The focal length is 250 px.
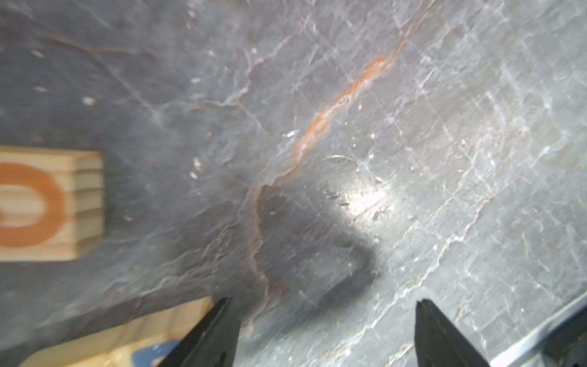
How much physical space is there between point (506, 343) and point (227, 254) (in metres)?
0.159

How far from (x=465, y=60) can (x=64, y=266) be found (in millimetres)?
172

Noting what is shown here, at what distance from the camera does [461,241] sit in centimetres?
11.8

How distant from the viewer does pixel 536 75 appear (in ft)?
0.350

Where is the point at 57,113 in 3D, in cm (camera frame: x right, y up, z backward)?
(-7.4, 2.1, -9.0)

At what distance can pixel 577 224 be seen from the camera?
0.126 m

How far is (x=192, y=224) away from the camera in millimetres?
101

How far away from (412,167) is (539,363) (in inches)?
5.88

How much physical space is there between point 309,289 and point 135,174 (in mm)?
79

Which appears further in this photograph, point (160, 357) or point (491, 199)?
point (491, 199)

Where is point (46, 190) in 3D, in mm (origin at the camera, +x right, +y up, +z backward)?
(-68, -2, -80)

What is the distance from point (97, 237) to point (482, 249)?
0.537 ft

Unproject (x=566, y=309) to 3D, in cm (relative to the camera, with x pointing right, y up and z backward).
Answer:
(16.3, -7.1, -13.6)

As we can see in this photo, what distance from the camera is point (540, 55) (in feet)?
0.345

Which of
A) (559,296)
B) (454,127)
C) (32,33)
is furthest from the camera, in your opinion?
(559,296)

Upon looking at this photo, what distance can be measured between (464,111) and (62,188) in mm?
148

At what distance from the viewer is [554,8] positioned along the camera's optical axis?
102 millimetres

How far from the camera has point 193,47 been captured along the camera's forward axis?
9.0 cm

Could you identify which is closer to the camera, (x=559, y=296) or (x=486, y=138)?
(x=486, y=138)

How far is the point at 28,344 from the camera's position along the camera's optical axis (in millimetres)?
103

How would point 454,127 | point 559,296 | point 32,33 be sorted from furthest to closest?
1. point 559,296
2. point 454,127
3. point 32,33

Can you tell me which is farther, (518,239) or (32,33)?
(518,239)

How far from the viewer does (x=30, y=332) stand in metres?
0.102
